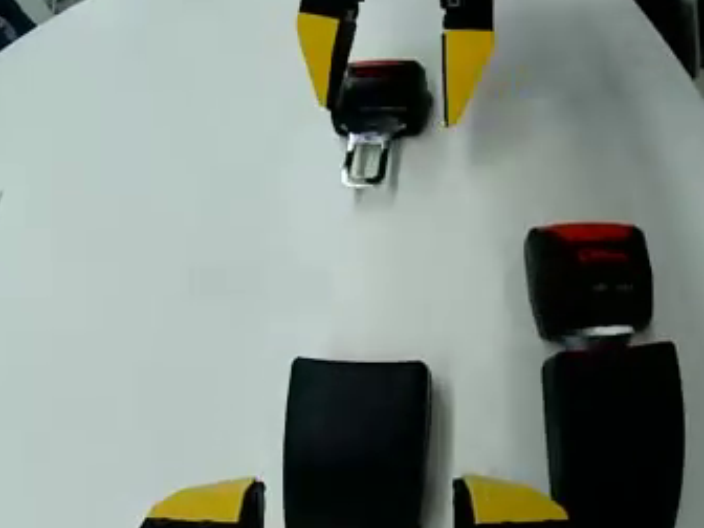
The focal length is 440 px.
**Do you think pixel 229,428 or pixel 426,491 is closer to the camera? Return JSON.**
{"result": "pixel 426,491"}

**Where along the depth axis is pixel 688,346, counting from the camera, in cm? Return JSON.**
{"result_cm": 15.1}

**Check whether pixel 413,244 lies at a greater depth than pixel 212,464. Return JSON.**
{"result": true}

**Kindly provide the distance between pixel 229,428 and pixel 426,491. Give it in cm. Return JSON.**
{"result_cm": 8.6}

